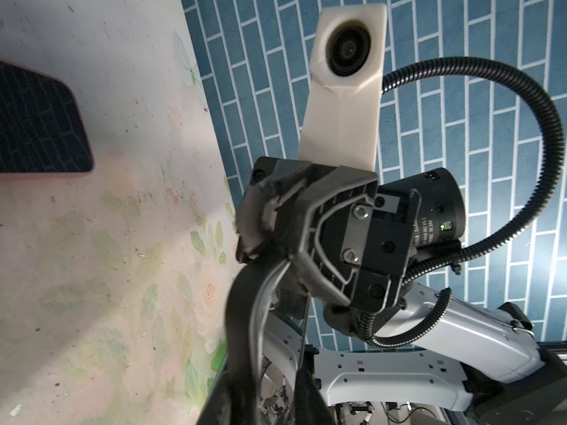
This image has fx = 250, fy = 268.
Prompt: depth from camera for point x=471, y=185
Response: Its depth is about 57.5 centimetres.

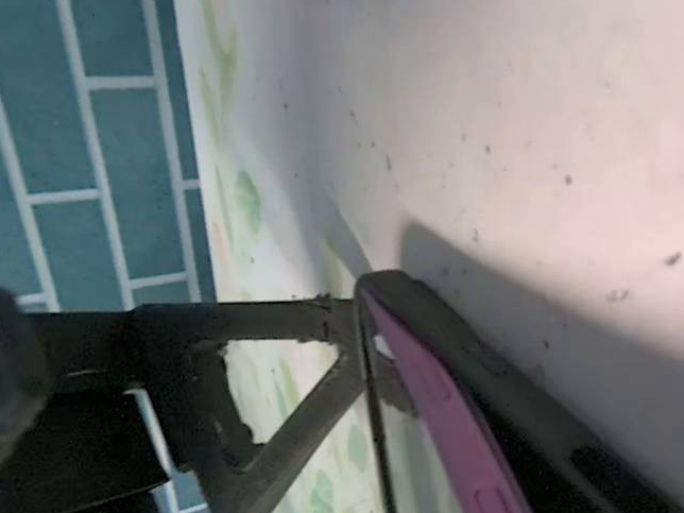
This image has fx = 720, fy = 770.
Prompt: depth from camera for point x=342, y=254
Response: Its depth is about 22.8 centimetres.

